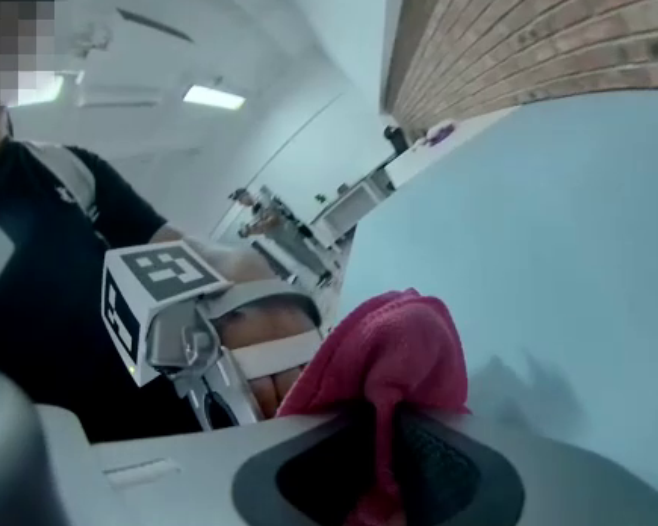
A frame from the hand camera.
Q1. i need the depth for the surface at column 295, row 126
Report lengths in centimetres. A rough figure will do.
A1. The camera is 390 cm from the surface at column 295, row 126.

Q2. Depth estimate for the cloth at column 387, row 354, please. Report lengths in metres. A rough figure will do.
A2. I'd estimate 0.09 m.

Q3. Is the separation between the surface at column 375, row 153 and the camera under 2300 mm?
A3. No.

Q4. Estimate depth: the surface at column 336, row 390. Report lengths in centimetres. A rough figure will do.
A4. About 9 cm from the camera.

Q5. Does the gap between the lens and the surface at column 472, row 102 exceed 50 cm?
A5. Yes.

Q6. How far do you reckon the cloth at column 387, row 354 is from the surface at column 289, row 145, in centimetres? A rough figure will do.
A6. Estimated: 454 cm.

